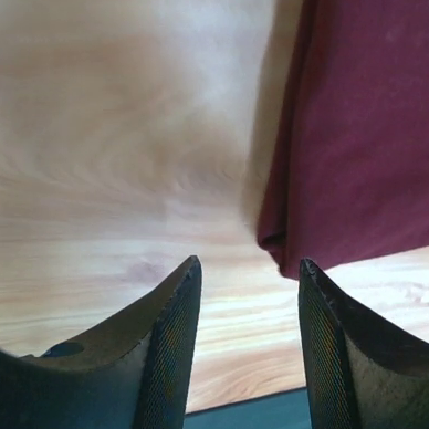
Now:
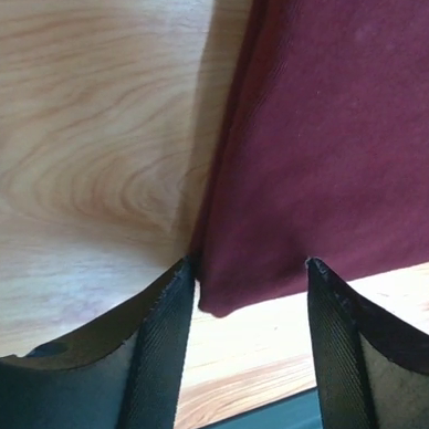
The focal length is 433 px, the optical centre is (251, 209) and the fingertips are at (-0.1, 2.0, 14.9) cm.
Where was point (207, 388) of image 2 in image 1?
[249, 360]
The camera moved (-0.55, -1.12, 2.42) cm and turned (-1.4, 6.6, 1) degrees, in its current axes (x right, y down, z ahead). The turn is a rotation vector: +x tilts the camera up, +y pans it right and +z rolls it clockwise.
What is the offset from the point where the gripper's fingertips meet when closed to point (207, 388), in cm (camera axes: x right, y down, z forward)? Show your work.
Same point in image 1: (249, 360)
Lens distortion: small
With the camera's turn undone = (249, 360) rotated by (1.4, -6.6, -1) degrees = (202, 350)
Disparity in y = 350 - 388 = -38 px
Pixels from centre = 350 - 209 = 141 px
Depth = (focal length · move down - pixels from centre · move ahead) / disparity = (433 · (-1.12) - 141 · 2.42) / (-38) = (-484.96 - 341.22) / (-38) = -826.18 / (-38) = 21.7 cm
Right of the camera = (x - centre x) · depth / focal length = (207 - 251) · 21.7 / 433 = -2.2 cm
Down from the camera = (y - centre y) · depth / focal length = (388 - 209) · 21.7 / 433 = 9.0 cm
From the fingertips = (right, down, depth) - fingertips = (-2.2, 9.0, 21.7) - (-0.1, 2.0, 14.9) = (-2.1, 7.0, 6.8) cm
Would the fingertips close on that exact spot? no
